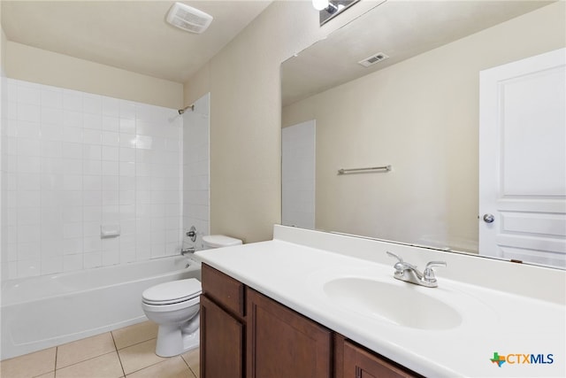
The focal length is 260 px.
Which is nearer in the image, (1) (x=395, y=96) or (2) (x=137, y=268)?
(1) (x=395, y=96)

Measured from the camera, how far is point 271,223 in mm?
1779

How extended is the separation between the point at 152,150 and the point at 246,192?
1.52 m

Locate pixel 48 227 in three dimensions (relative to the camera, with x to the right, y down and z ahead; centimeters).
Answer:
(-209, 35, 234)

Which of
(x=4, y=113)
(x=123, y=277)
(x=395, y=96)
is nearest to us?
(x=395, y=96)

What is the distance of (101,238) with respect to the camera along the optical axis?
2584mm

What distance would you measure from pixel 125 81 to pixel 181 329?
2461mm

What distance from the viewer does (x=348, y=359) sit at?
629mm

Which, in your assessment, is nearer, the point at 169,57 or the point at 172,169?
the point at 169,57

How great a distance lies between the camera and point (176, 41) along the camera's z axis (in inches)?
86.4

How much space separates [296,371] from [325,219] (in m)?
0.77

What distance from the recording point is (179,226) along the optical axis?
3.06 m

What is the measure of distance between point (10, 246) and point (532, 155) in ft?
11.0

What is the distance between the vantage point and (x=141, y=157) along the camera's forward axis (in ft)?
9.26

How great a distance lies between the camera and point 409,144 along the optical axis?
1088 millimetres

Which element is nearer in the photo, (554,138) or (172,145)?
(554,138)

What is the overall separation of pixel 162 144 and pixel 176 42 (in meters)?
1.15

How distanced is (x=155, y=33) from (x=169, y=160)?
1323 millimetres

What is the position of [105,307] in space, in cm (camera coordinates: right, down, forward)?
(-145, 97, 216)

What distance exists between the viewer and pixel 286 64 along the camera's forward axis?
164 centimetres

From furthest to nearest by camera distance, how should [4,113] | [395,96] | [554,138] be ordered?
[4,113] > [395,96] > [554,138]

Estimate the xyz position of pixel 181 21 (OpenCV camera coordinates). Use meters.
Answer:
(-0.73, -1.21, 1.91)

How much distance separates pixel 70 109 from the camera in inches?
96.6
